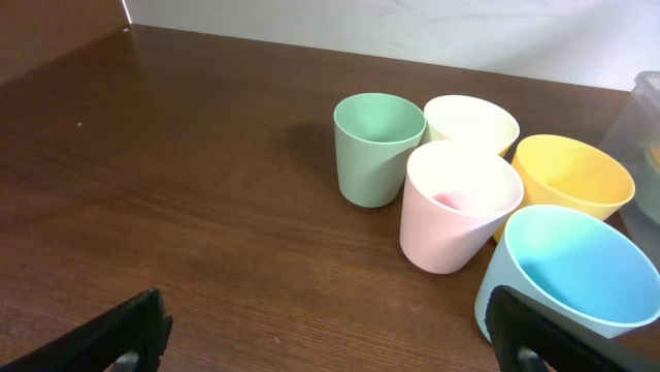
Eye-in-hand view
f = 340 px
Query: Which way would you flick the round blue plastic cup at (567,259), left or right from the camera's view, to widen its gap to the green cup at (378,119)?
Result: right
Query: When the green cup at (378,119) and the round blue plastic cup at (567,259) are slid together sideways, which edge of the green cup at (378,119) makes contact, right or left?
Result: right
